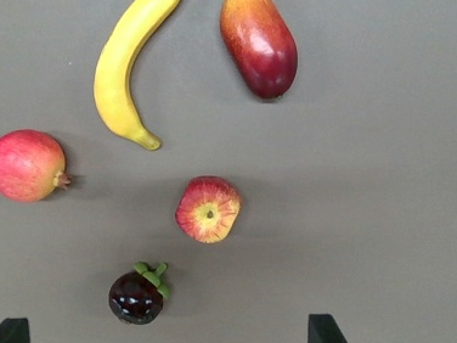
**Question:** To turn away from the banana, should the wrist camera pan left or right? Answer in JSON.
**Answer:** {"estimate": "right"}

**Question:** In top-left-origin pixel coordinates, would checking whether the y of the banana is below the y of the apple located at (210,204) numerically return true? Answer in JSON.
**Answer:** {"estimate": "yes"}

